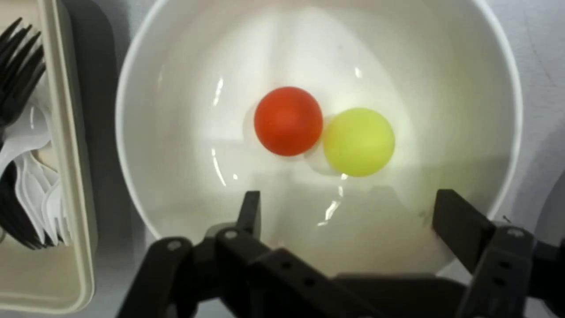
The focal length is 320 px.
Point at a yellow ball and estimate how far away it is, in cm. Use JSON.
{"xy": [358, 134], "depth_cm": 18.3}
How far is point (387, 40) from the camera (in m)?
0.185
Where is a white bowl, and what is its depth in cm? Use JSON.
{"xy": [408, 58], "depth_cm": 18.2}
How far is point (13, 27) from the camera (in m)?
0.186
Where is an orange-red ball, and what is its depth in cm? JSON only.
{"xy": [289, 120], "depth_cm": 17.6}
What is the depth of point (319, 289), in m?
0.082
